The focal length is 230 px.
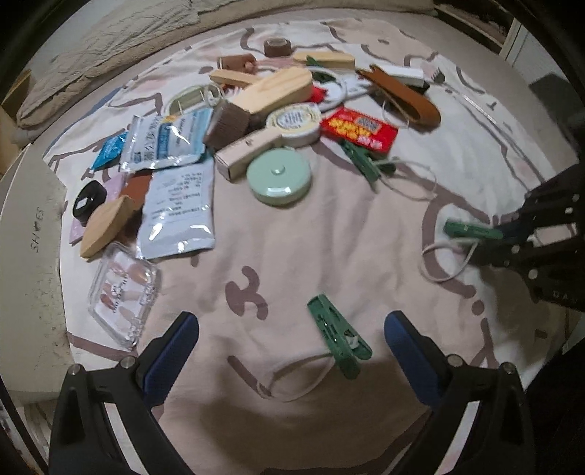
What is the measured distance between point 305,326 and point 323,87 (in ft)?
0.714

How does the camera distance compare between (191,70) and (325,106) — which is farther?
(191,70)

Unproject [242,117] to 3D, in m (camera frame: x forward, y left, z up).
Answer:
(0.147, 0.036, 0.101)

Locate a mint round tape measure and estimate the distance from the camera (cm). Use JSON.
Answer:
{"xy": [279, 177], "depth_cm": 15.2}

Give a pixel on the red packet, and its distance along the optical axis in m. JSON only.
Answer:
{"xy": [360, 129], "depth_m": 0.161}

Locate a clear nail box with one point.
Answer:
(122, 296)

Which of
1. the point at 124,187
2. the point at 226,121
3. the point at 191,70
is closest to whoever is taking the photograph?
the point at 226,121

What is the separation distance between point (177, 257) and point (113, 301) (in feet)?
0.233

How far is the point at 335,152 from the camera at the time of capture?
0.540 ft

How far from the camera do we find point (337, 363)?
0.402 ft

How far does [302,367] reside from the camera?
12.5 centimetres

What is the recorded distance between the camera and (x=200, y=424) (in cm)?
11.3

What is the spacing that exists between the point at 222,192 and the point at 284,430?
174 millimetres

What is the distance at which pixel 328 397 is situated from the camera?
4.62 inches

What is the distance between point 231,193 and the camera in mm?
161

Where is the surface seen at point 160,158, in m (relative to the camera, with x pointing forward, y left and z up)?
(0.161, 0.114, 0.080)

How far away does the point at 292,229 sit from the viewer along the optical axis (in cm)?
15.1

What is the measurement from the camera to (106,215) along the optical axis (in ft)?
0.433

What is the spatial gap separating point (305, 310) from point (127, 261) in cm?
14.0
